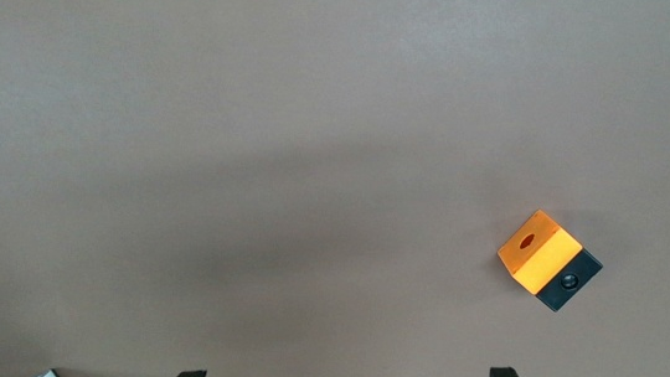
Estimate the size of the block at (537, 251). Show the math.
Actual span ≈ 9.0 cm
Endpoints: (517, 231), (576, 290)
Apparent span = √((576 - 517)² + (290 - 231)²) = 83 px
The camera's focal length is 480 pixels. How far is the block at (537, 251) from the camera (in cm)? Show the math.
Distance = focal length · actual span / apparent span = 480 · 9.0 / 83 = 52.0 cm
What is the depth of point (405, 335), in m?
0.605
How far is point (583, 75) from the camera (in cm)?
52.3
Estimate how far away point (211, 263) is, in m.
0.582
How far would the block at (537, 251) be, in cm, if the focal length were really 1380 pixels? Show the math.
Distance = focal length · actual span / apparent span = 1380 · 9.0 / 83 = 149.6 cm
